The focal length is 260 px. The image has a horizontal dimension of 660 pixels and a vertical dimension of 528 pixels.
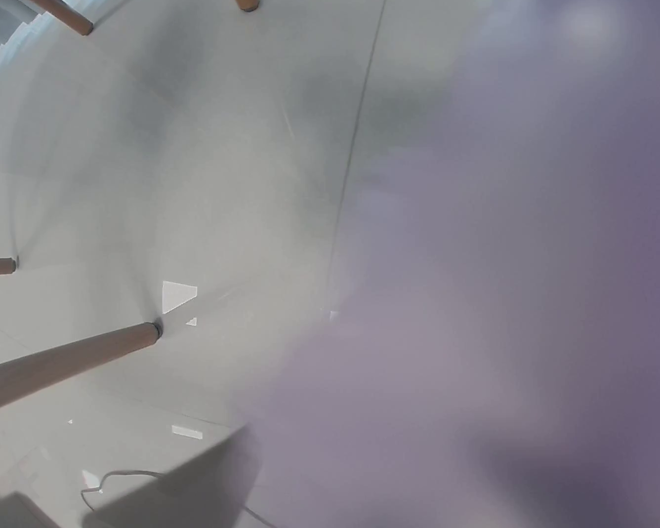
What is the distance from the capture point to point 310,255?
0.868 feet

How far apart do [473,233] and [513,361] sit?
0.571 feet

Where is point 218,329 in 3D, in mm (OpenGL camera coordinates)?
(-127, -70, -272)

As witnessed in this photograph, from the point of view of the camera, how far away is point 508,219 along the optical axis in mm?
247

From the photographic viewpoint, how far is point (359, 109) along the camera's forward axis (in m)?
0.254

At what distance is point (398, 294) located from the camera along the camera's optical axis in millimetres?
262

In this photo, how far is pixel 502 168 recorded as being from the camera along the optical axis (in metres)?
0.247

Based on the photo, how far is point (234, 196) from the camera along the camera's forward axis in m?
0.266

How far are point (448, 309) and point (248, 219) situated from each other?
0.237m

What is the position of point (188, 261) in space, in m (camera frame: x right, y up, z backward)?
(-0.157, 0.006, -0.270)

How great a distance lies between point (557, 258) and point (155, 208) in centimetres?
49.0

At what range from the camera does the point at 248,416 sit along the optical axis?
0.906 ft

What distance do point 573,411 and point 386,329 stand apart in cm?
36.4

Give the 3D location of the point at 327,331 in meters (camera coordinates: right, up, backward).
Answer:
(-0.004, -0.072, -0.267)

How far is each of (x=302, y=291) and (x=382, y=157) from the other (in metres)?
0.163

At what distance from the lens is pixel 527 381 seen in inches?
10.10

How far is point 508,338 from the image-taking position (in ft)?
0.841

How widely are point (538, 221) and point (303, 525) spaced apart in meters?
0.560
